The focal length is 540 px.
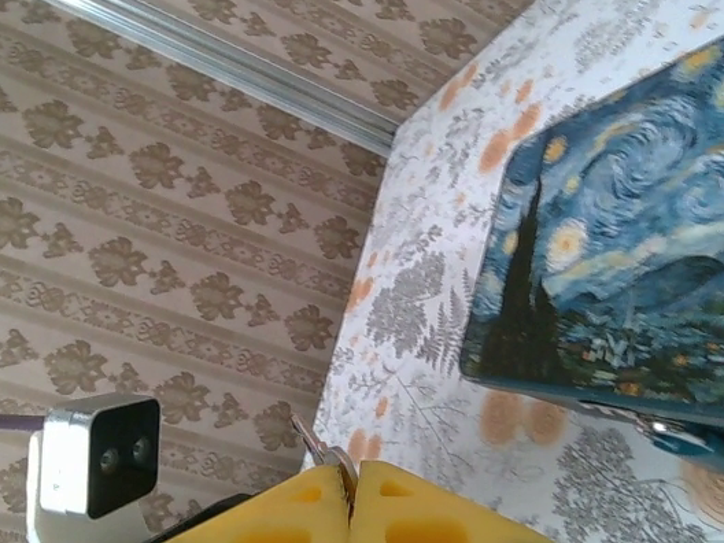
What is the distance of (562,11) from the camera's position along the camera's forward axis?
455mm

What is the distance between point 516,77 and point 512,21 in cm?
14.2

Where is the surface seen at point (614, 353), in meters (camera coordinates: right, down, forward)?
(0.084, 0.027, 0.180)

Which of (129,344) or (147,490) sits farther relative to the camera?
(129,344)

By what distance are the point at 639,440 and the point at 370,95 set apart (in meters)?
0.648

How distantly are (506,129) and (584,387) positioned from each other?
33.1 centimetres

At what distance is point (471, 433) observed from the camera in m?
0.360

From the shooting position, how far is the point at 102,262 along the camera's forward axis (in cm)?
67.7

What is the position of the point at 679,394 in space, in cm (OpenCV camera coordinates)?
(9.0, 3.5, 15.4)

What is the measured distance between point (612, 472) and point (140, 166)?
666mm

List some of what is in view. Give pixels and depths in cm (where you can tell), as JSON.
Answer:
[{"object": "padlock", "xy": [708, 444], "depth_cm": 19.0}, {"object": "key", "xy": [327, 457]}]

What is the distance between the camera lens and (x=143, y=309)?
2.252 ft

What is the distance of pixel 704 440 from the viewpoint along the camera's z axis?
0.622ft

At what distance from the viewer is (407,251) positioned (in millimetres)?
575

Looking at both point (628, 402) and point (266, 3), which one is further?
point (266, 3)

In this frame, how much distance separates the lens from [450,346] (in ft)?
1.395

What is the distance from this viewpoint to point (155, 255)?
703mm

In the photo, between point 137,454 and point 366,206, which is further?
point 366,206
